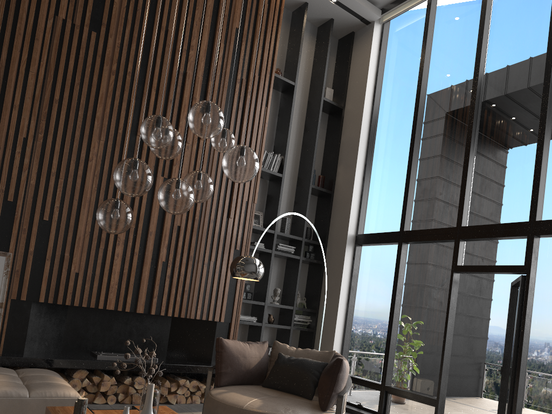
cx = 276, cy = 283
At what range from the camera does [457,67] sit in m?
6.06

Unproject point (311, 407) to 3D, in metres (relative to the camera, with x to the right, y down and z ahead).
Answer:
(0.32, 1.14, 4.33)

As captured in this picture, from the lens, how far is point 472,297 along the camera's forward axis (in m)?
9.78

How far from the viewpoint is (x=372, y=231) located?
6.88 meters

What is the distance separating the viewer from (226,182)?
604cm

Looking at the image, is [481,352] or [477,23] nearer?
[477,23]

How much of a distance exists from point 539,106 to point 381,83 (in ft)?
8.67

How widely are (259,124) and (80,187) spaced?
2.51 metres

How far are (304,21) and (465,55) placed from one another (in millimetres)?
2351

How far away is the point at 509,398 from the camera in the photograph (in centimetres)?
490

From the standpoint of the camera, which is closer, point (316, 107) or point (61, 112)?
point (61, 112)

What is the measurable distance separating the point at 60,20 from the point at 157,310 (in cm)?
320

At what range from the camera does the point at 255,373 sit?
16.7ft

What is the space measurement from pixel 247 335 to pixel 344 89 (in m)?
4.10

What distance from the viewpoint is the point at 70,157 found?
4963mm

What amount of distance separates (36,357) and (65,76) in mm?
2910

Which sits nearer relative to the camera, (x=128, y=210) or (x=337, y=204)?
(x=128, y=210)

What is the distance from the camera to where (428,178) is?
20.3 feet

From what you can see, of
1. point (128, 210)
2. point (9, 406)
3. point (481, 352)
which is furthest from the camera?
point (481, 352)

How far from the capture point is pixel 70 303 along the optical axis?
16.4 ft

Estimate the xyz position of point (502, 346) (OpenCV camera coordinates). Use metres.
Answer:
(10.58, 2.95, 22.07)

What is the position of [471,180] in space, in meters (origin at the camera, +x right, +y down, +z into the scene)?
(2.35, -1.24, 5.66)

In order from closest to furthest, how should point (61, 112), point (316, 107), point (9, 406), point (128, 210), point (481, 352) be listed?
1. point (128, 210)
2. point (9, 406)
3. point (61, 112)
4. point (316, 107)
5. point (481, 352)
